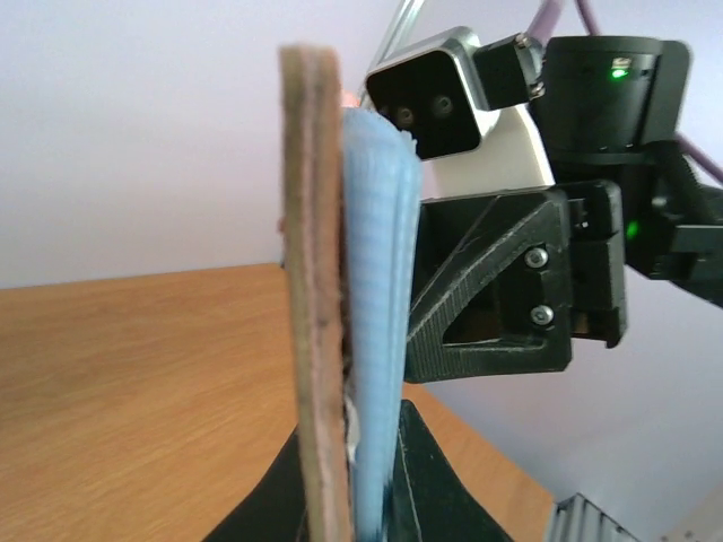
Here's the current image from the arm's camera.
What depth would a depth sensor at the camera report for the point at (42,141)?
I'd estimate 0.506 m.

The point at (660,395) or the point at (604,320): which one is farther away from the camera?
The point at (660,395) is the farther one.

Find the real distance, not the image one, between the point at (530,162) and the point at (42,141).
Around 0.556 m, point to point.

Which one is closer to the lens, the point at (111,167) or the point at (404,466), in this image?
The point at (404,466) is nearer.

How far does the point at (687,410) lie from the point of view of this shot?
Looks like 0.670 m.

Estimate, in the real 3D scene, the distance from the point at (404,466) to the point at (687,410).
That's roughly 0.806 m.

